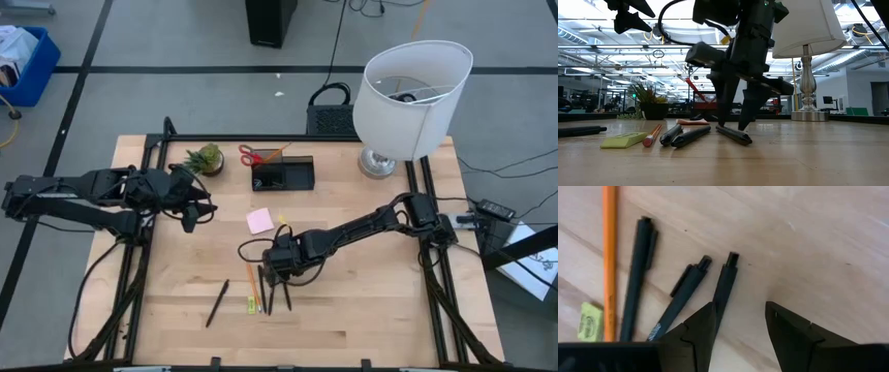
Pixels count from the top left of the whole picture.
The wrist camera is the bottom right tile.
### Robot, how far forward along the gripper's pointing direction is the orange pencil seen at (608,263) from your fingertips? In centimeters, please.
2.7

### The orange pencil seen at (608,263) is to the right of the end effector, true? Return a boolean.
false

